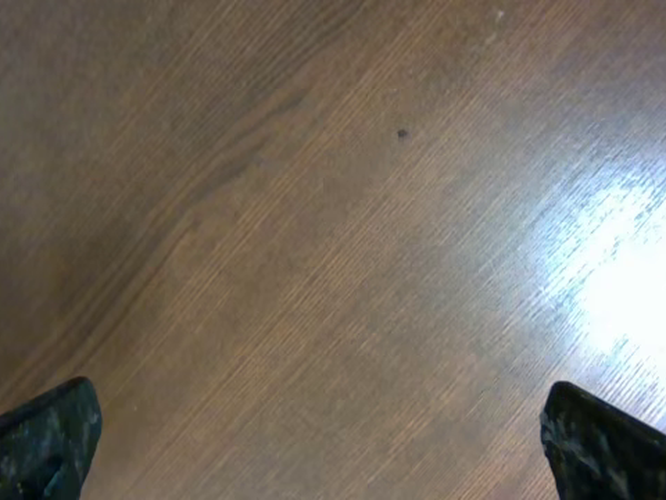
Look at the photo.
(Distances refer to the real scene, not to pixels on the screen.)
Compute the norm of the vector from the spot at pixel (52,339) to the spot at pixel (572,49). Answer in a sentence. The spot at pixel (52,339) and the spot at pixel (572,49) sit about 356mm from each other.
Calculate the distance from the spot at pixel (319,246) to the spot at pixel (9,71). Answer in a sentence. Going straight from the spot at pixel (319,246) to the spot at pixel (9,71) covers 214mm.
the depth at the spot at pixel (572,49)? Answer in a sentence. From the viewpoint of this photo, the spot at pixel (572,49) is 262mm away.
